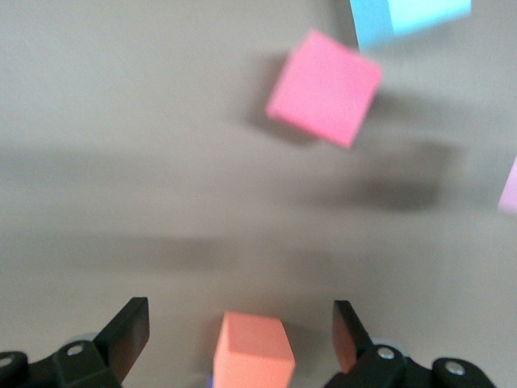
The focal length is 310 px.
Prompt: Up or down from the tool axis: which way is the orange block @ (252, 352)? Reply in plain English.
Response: For pointing at the orange block @ (252, 352), the required vertical shift in the gripper's frame is down.

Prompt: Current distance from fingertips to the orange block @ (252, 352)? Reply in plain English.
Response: Right now, the orange block @ (252, 352) is 10.7cm from the gripper tips.

